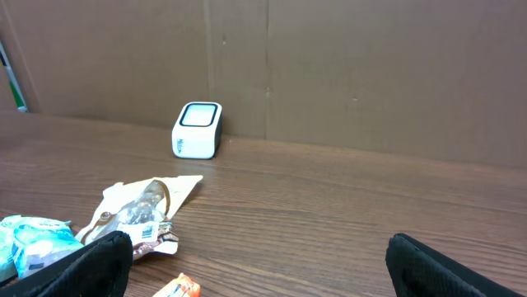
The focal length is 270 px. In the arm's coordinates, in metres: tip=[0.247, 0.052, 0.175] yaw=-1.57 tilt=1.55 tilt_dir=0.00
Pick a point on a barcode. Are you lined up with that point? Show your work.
Barcode: pixel (146, 231)
Where the gripper would land if lowered straight down: below the image
Gap right in the image ≈ -0.133 m
Gap up in the image ≈ 0.167 m
Image right, in the arm's axes = (cos(yaw), sin(yaw)) = (cos(-1.57), sin(-1.57)) = (0.001, -1.000)
Image up, in the arm's axes = (-sin(yaw), cos(yaw)) = (1.000, 0.001)
Move = gap right · image right + gap up · image up = -0.133 · (0.001, -1.000) + 0.167 · (1.000, 0.001) = (0.167, 0.133) m
New position = tip + move = (0.247, 0.052) + (0.167, 0.133) = (0.414, 0.185) m
Length of the move = √(0.167² + 0.133²) = 0.213 m
Lined up (within 0.02 m)? 0.213 ≥ 0.02, so no
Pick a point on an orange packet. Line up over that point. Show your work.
Orange packet: pixel (182, 284)
Where the gripper would land if lowered straight down: below the image
Gap right in the image ≈ -0.068 m
Gap up in the image ≈ 0.089 m
Image right, in the arm's axes = (cos(yaw), sin(yaw)) = (cos(-1.57), sin(-1.57)) = (0.001, -1.000)
Image up, in the arm's axes = (-sin(yaw), cos(yaw)) = (1.000, 0.001)
Move = gap right · image right + gap up · image up = -0.068 · (0.001, -1.000) + 0.089 · (1.000, 0.001) = (0.089, 0.068) m
New position = tip + move = (0.247, 0.052) + (0.089, 0.068) = (0.336, 0.120) m
Length of the move = √(0.089² + 0.068²) = 0.112 m
Lined up before moving (within 0.02 m)? 0.112 ≥ 0.02, so no
